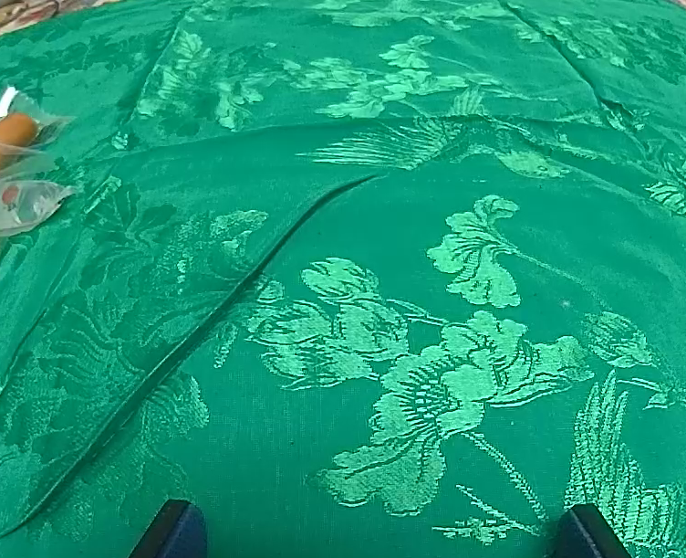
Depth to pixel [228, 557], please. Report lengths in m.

0.112 m

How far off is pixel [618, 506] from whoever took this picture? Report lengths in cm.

11.3 cm

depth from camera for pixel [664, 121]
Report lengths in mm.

254 mm

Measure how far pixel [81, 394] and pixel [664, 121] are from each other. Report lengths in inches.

11.4 in

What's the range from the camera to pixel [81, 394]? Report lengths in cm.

14.6 cm

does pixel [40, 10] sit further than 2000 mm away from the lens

no

